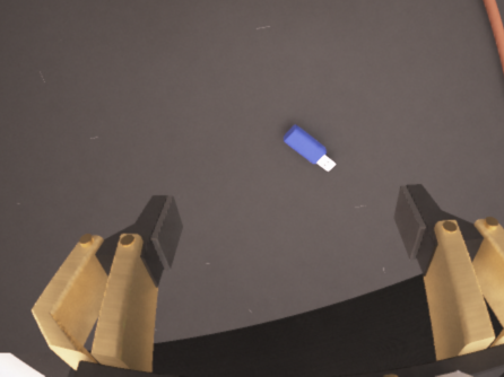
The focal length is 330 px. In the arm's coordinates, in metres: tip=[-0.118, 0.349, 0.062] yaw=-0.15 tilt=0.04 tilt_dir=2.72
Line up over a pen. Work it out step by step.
Pen: pixel (500, 38)
Spot straight below the gripper: (290, 87)
Error right in the picture ≈ 0.145 m
Error up in the picture ≈ 0.042 m
Picture right, in the arm's axes = (cos(yaw), sin(yaw)) = (cos(-0.15), sin(-0.15)) = (0.989, -0.149)
Picture up, in the arm's axes = (-sin(yaw), cos(yaw)) = (0.149, 0.989)
Move = error right · picture right + error up · picture up = 0.145 · (0.989, -0.149) + 0.042 · (0.149, 0.989) = (0.150, 0.020) m
New position = tip + move = (-0.118, 0.349) + (0.150, 0.020) = (0.032, 0.369) m
Length of the move = √(0.150² + 0.020²) = 0.151 m
Lined up to begin with (within 0.02 m)? 0.151 ≥ 0.02, so no
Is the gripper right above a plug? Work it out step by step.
Plug: pixel (309, 147)
Spot straight below the gripper: (290, 87)
Error right in the picture ≈ 0.011 m
Error up in the picture ≈ -0.041 m
Picture right, in the arm's axes = (cos(yaw), sin(yaw)) = (cos(-0.15), sin(-0.15)) = (0.989, -0.149)
Picture up, in the arm's axes = (-sin(yaw), cos(yaw)) = (0.149, 0.989)
Move = error right · picture right + error up · picture up = 0.011 · (0.989, -0.149) + (-0.041) · (0.149, 0.989) = (0.005, -0.042) m
New position = tip + move = (-0.118, 0.349) + (0.005, -0.042) = (-0.113, 0.307) m
Length of the move = √(0.005² + (-0.042)²) = 0.042 m
Lined up (within 0.02 m)? 0.042 ≥ 0.02, so no
